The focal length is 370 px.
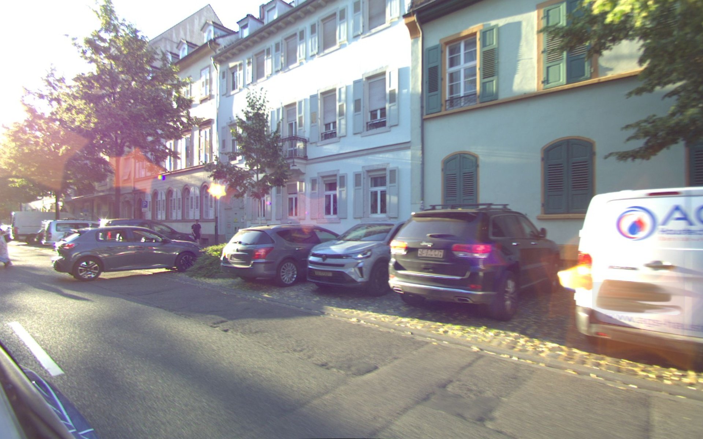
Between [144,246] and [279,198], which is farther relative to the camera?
[279,198]

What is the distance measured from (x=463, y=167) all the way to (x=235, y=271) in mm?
8109

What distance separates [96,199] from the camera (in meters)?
37.1

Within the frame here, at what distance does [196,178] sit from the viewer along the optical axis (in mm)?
24644

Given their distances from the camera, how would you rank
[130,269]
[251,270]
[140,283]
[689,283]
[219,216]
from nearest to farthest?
1. [689,283]
2. [251,270]
3. [140,283]
4. [130,269]
5. [219,216]

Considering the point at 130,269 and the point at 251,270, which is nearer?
the point at 251,270

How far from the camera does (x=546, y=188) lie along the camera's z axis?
1063 centimetres

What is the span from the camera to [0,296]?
24.0 feet

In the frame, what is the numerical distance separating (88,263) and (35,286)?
141cm

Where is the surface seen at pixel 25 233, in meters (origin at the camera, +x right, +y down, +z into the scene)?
(-26.35, 1.25, 30.00)

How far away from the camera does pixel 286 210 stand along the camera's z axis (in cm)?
1867

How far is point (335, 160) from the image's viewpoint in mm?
16182

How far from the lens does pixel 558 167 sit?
34.3 feet

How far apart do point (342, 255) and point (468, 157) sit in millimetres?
7036

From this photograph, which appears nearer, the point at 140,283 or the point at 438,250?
the point at 438,250

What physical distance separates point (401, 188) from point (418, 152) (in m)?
1.44

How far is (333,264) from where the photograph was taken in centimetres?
735

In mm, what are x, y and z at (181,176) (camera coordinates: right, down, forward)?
(-11817, -2892, 26184)

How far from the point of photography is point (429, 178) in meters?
13.2

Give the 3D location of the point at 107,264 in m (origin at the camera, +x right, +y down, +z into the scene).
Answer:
(-6.57, 1.24, 10.05)

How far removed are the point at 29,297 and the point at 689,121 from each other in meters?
12.6

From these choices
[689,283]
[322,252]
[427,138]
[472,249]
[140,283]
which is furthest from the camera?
[427,138]

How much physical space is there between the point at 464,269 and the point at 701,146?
7.78 metres
